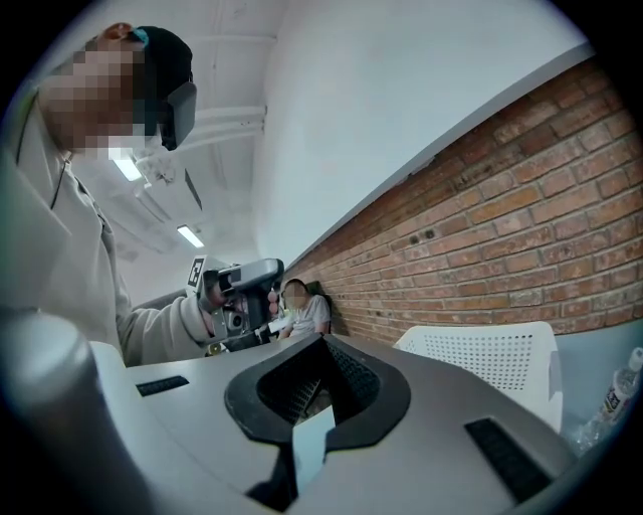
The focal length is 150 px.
the surface at (x=252, y=304)–the surface at (x=235, y=282) distance ... 4 cm
depth to the surface at (x=348, y=368) ... 8 cm
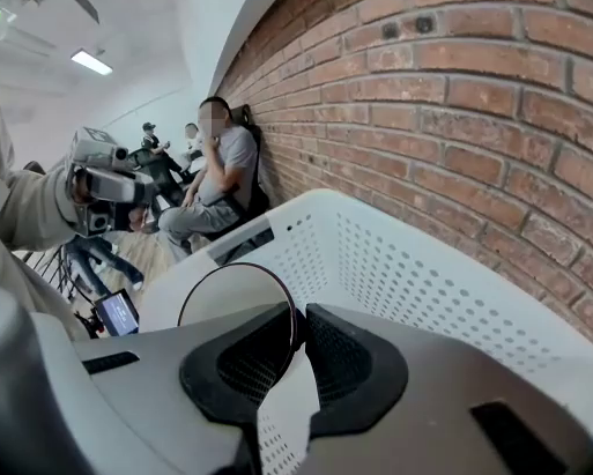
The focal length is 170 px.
the round cup located at (x=234, y=301)–the surface at (x=258, y=282) distance ... 3 cm
depth to the round cup located at (x=234, y=301) ... 13 cm
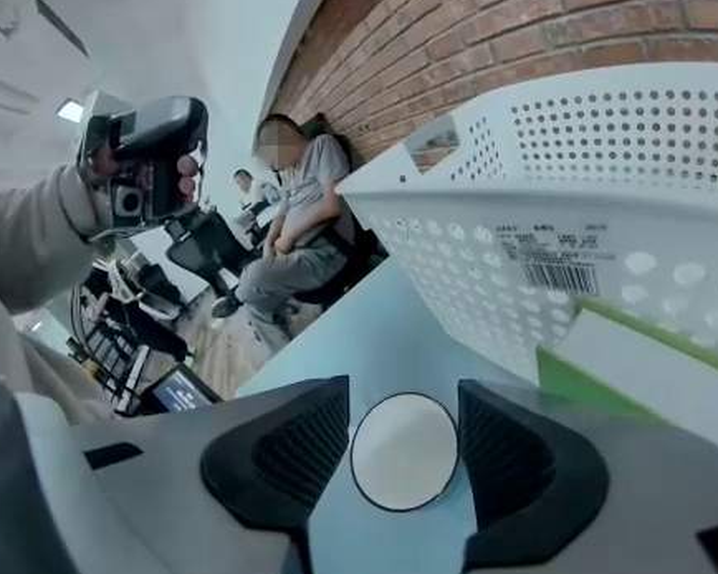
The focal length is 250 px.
the surface at (x=290, y=407)–the surface at (x=574, y=90) distance ... 34 cm
depth to the surface at (x=574, y=90) ... 15 cm
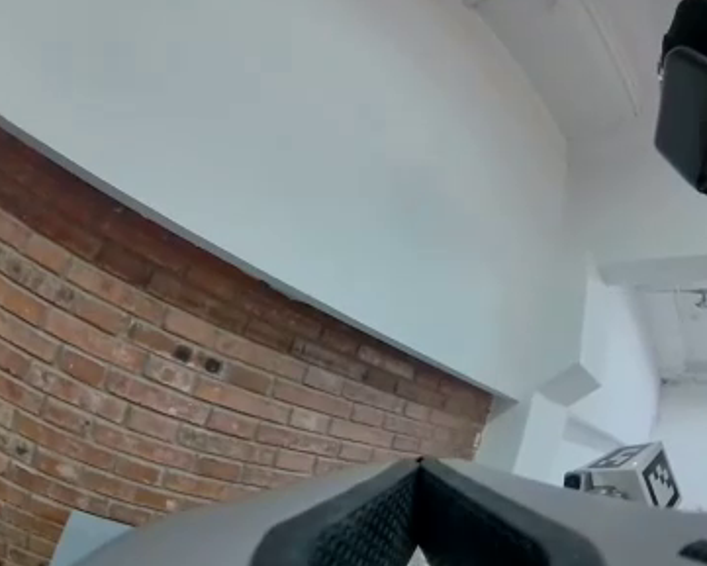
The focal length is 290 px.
the surface at (x=664, y=467)–the surface at (x=469, y=551) distance ... 25 cm
depth to the surface at (x=664, y=467) ... 13 cm
